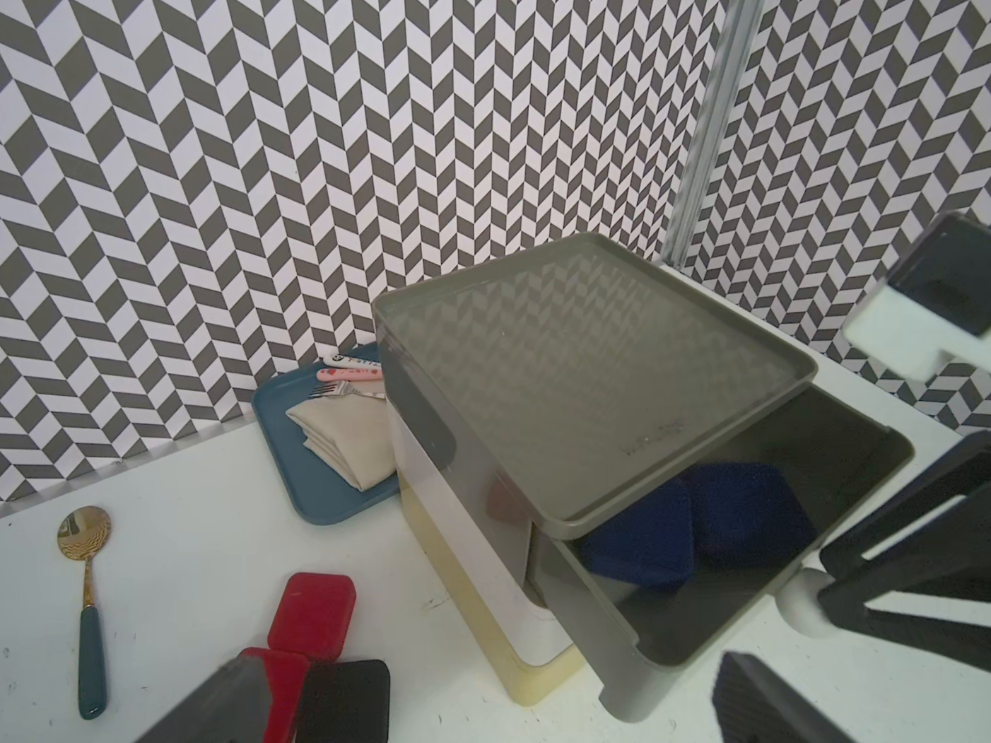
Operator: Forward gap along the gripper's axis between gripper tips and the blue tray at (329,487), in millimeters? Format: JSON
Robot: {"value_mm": 319}
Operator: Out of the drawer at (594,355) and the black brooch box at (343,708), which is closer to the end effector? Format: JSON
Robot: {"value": "drawer"}
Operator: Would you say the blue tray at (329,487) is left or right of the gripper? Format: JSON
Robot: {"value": "left"}
